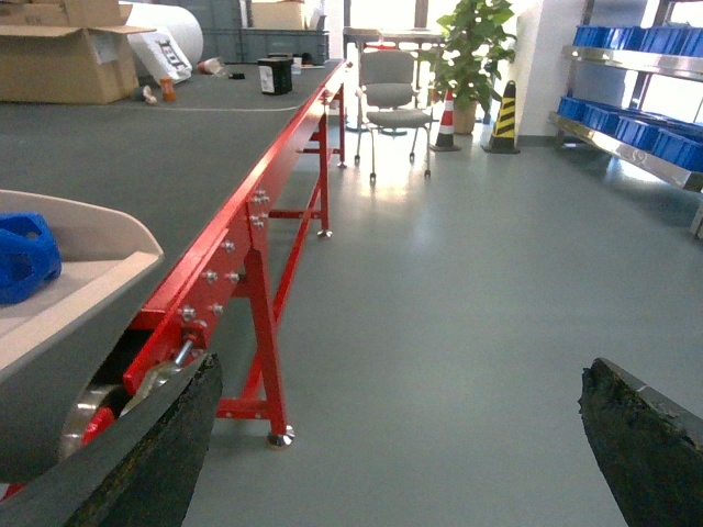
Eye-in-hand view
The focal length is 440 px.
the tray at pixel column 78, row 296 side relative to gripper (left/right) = left
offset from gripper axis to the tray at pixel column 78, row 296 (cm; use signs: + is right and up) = -18.5, -8.0
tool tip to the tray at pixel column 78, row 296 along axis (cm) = 14.9
